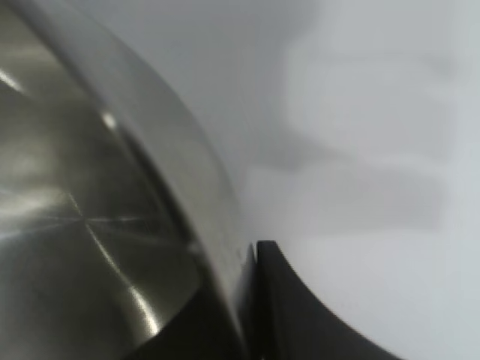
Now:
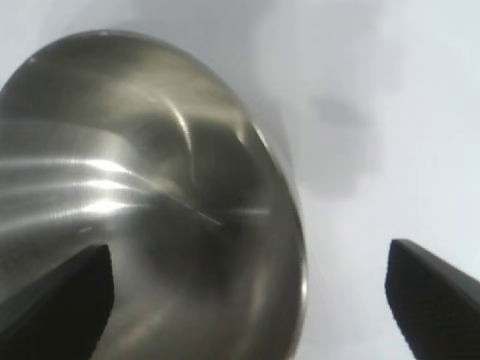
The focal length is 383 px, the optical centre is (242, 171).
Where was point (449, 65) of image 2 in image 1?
out of view
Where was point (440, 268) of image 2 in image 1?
on the gripper
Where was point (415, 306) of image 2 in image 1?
on the gripper
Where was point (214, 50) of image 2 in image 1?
out of view
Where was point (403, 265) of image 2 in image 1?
on the gripper
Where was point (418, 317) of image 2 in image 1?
on the gripper
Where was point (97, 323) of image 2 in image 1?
on the gripper
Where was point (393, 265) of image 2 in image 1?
on the gripper
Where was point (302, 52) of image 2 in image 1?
out of view
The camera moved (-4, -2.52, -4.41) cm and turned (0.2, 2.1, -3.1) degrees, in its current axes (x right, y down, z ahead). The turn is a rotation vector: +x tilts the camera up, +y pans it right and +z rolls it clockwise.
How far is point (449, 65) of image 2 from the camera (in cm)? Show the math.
Same point in image 1: out of view, so can't triangulate
Depth by eye ≈ 20.1 cm
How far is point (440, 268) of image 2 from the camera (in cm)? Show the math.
Same point in image 1: it moves with the camera, so can't triangulate
Depth by eye ≈ 9.8 cm
